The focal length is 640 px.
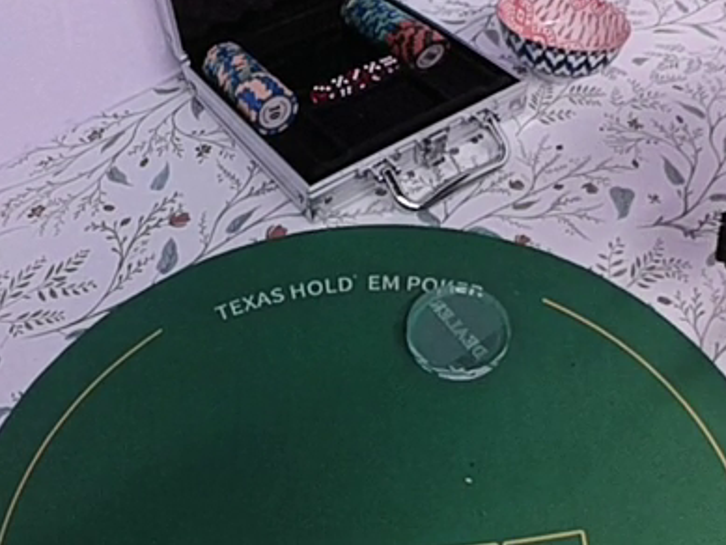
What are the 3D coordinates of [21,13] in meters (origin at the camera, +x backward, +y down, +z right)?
(-0.422, -0.204, -0.266)

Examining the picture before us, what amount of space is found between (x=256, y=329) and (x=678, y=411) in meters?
0.254

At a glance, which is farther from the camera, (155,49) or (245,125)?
(155,49)

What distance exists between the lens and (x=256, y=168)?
0.468 metres

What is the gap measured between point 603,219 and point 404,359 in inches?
7.11

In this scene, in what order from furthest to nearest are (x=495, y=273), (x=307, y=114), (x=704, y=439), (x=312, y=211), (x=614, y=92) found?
1. (x=614, y=92)
2. (x=307, y=114)
3. (x=312, y=211)
4. (x=495, y=273)
5. (x=704, y=439)

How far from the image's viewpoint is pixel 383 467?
0.320 m

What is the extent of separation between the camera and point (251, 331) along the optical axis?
376 millimetres

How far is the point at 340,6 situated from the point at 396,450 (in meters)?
0.411

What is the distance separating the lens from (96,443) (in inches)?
13.08

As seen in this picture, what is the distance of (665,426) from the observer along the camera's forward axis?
32.4 centimetres

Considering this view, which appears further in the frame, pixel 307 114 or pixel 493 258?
pixel 307 114

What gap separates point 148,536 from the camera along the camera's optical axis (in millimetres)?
299

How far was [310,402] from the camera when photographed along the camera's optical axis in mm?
345

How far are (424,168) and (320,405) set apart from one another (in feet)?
0.644

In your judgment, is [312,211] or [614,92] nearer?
[312,211]

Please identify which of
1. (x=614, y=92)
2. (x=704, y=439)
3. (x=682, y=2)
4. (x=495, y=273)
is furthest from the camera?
(x=682, y=2)

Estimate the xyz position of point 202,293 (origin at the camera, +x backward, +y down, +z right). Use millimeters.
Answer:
(-395, 13, -102)

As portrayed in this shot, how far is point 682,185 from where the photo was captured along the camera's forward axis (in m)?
0.442

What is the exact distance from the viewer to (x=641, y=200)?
0.433 m

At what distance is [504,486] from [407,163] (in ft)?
0.765

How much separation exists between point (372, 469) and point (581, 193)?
0.251 m

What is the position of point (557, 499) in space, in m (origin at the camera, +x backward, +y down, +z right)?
(-0.304, 0.116, 0.101)
